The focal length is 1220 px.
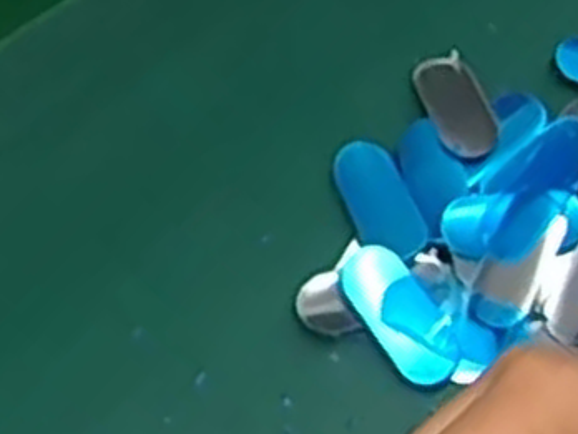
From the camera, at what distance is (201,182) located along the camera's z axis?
0.49m

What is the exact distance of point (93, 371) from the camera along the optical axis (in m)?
0.46

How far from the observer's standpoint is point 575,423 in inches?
11.11

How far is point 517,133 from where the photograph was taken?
48.6cm

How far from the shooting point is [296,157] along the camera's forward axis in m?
0.50

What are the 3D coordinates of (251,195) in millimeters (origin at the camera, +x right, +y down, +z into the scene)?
(-14, -8, 490)

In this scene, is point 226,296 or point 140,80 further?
point 140,80

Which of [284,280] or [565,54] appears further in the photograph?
[565,54]

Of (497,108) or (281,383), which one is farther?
(497,108)

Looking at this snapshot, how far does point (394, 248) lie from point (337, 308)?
35 mm

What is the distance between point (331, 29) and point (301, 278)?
0.12m

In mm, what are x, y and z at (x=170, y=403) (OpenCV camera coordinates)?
(-43, 68, 452)

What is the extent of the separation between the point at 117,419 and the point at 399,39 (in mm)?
202

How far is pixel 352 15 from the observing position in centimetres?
53.6

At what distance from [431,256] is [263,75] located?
11.3 cm

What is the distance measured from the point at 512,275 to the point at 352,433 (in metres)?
0.09

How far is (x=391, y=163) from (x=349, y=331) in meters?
0.08

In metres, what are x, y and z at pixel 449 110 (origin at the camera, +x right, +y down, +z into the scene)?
(0.066, -0.044, 0.502)

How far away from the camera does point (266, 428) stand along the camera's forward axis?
1.469 feet

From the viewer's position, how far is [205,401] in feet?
1.48

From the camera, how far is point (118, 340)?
18.15 inches
